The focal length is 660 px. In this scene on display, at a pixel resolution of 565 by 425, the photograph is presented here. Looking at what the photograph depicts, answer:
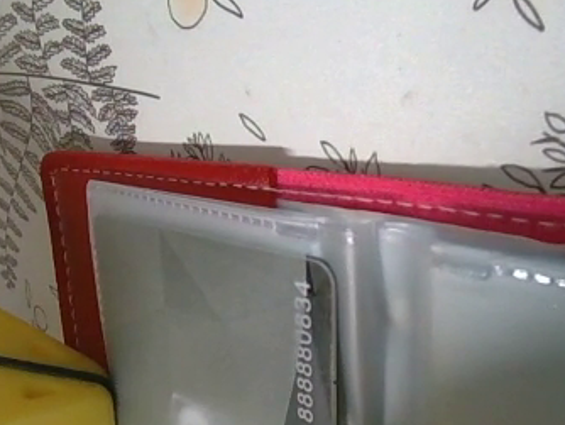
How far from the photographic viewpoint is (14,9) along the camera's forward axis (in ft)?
0.440

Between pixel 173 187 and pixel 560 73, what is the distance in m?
0.061

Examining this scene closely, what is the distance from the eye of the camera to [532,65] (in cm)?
6.7

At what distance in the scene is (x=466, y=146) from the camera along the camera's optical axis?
2.90 inches

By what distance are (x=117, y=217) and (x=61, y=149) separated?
1.00 inches

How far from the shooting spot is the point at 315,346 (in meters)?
0.088

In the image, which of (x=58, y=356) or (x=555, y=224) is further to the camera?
(x=58, y=356)

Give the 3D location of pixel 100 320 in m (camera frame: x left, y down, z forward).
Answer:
(0.034, 0.021, 0.126)

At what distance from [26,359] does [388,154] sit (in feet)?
0.252

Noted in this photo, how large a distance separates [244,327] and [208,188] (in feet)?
0.070

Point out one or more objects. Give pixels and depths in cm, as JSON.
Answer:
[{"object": "dark credit card", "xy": [308, 386], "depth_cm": 9.0}]

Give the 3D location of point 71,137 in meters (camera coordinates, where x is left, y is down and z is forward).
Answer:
(0.039, -0.014, 0.129)

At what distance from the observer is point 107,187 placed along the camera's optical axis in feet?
0.383

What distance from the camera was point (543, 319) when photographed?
67mm

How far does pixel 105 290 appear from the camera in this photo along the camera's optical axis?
12.3 cm

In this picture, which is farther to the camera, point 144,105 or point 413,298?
point 144,105

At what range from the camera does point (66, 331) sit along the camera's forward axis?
0.447 feet

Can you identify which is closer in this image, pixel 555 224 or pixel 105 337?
pixel 555 224
